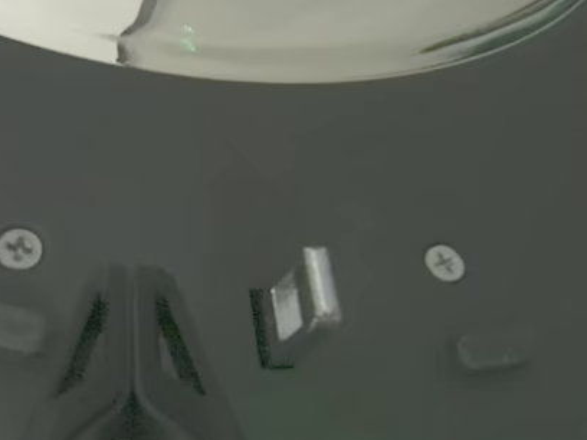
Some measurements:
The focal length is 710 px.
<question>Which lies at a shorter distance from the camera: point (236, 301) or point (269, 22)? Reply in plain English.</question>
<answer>Point (236, 301) and point (269, 22) differ in depth, and the closer of them is point (236, 301).</answer>
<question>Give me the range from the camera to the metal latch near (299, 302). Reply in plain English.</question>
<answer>In camera coordinates, the metal latch near (299, 302) has a depth of 11.2 cm.</answer>
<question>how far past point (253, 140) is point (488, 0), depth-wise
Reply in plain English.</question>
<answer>The additional distance from the camera to point (488, 0), beyond point (253, 140), is 3.5 cm.</answer>
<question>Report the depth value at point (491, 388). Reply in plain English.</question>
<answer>The z-distance from the camera to point (491, 388) is 12.0 cm.</answer>
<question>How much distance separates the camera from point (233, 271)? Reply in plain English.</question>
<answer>Relative to the camera, point (233, 271) sits at a depth of 11.2 cm.</answer>
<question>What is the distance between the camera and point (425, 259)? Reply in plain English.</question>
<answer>Seen from the camera, point (425, 259) lies at a depth of 12.6 cm.</answer>
